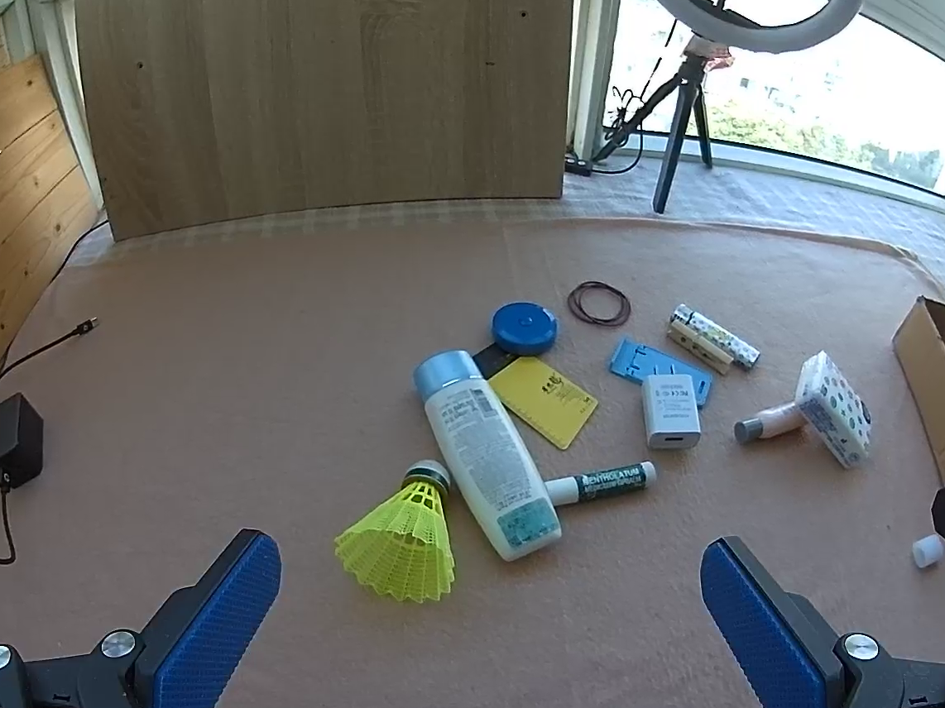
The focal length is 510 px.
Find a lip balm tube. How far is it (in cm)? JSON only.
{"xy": [602, 480], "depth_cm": 29.7}
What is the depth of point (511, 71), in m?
0.45
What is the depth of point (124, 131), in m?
0.41
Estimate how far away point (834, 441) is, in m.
0.31
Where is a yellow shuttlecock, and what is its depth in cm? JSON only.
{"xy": [403, 537], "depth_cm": 23.0}
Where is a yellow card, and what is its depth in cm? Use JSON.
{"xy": [544, 400], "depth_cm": 35.3}
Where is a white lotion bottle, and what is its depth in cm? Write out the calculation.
Location: (486, 454)
Edges: (449, 472), (520, 435)
Size in the image = sqrt((520 - 449)^2 + (472 - 435)^2) = 80 px
True size ≈ 4.7 cm
Distance from the camera = focal length * true size / size in the image = 510 * 4.7 / 80 = 30.0 cm
